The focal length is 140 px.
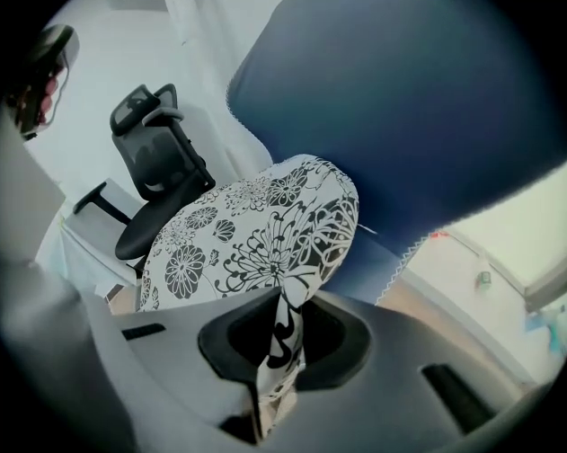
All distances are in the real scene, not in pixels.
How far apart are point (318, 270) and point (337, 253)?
0.066 feet

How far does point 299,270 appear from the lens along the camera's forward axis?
0.093m

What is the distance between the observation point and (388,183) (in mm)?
116

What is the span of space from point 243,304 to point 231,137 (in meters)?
0.670

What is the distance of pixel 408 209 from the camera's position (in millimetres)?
112

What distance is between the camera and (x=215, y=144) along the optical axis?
82.9cm

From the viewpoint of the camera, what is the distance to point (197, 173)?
58.2 cm

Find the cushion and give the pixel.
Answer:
(257,234)

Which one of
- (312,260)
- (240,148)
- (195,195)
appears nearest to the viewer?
(312,260)

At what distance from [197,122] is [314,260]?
3.729 ft

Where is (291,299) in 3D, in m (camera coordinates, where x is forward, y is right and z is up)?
(0.082, 0.005, -0.048)

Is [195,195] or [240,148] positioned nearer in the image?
[195,195]

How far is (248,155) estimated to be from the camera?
628mm

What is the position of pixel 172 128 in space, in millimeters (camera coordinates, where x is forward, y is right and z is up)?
(389, -457, 400)

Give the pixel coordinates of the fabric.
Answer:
[281,341]

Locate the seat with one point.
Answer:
(168, 211)

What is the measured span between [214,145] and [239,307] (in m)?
1.097

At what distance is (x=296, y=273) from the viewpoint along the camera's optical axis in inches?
3.61

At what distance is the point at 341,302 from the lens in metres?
0.075
